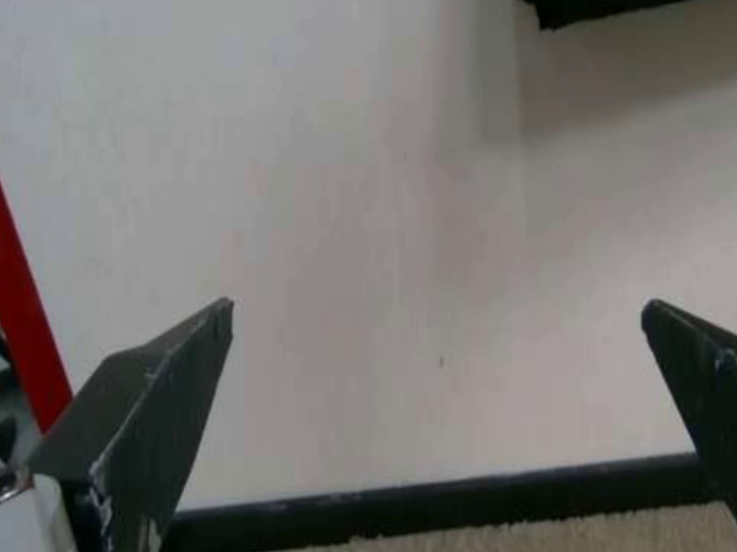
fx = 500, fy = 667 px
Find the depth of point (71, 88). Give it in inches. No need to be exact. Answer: 16 inches
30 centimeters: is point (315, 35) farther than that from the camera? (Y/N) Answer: Y
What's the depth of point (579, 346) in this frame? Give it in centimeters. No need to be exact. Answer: 48 centimeters
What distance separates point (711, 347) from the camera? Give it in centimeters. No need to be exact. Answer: 9 centimeters
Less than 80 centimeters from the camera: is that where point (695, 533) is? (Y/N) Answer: Y
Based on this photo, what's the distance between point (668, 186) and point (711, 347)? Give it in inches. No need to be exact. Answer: 15 inches
